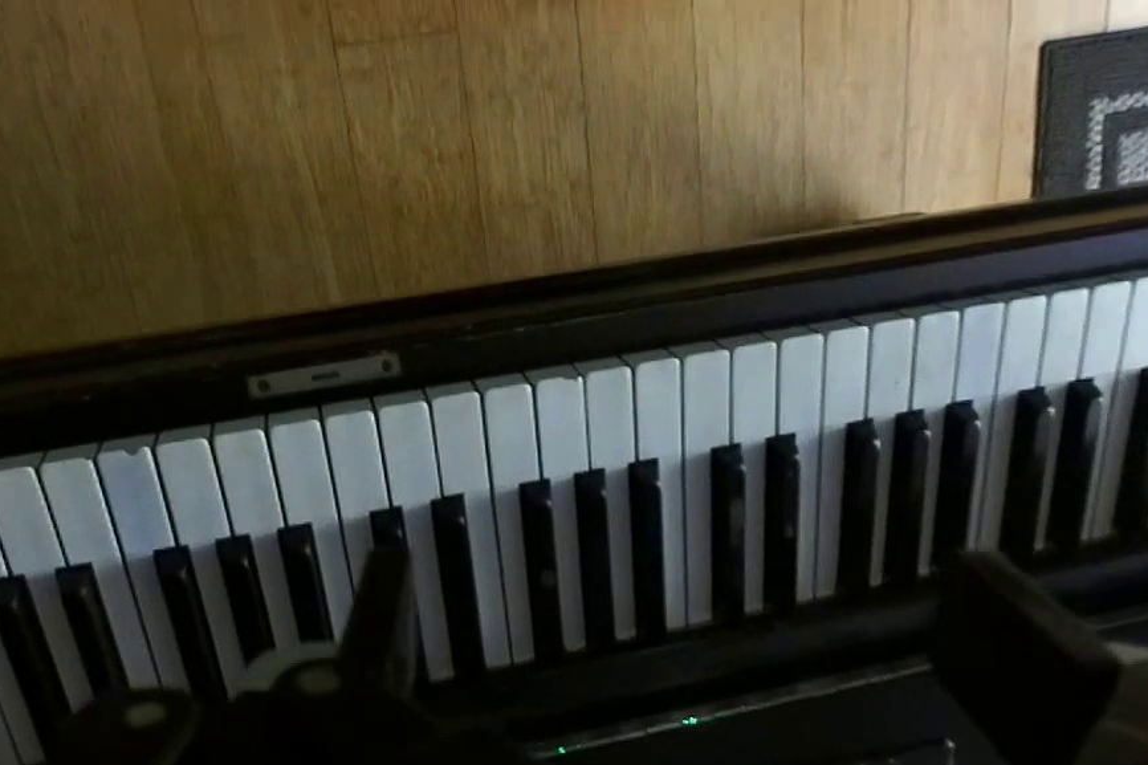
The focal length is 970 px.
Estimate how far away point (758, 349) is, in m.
0.45
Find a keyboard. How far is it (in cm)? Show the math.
Pixel: (678, 452)
Edge pixels: (444, 295), (510, 708)
Apparent size = sqrt((510 - 444)^2 + (708 - 295)^2) = 418 px
Real size: about 20.6 cm
Depth = focal length * real size / apparent size = 970 * 20.6 / 418 = 47.8 cm
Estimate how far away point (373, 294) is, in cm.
115.9
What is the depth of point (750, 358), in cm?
45.1
